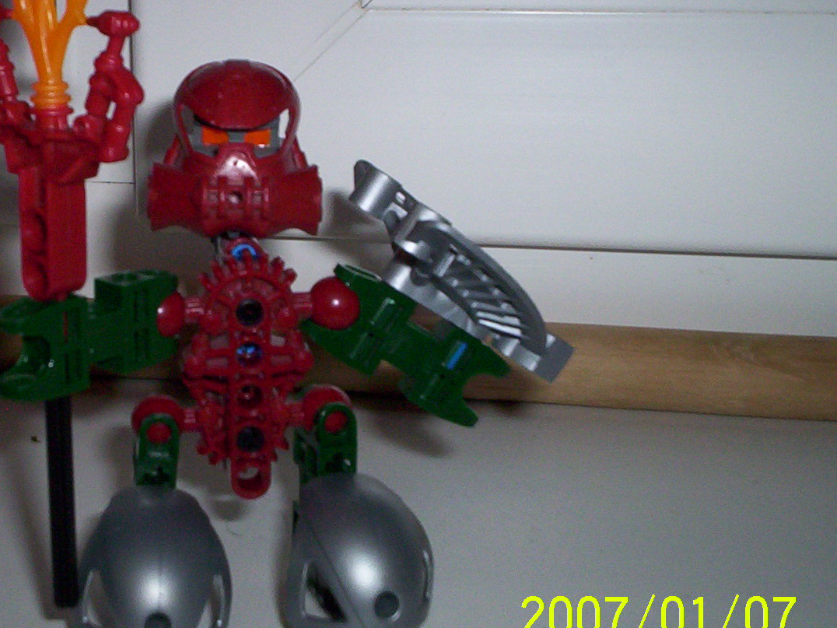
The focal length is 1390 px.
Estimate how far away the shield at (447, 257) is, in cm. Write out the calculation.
Endpoints: (350, 200), (564, 365)
Real span ≈ 5.0 cm
Span in pixels = √((564 − 350)² + (365 − 200)²) = 270 px
Depth = focal length × real span ÷ span in pixels = 1390 × 5.0 ÷ 270 = 25.7 cm
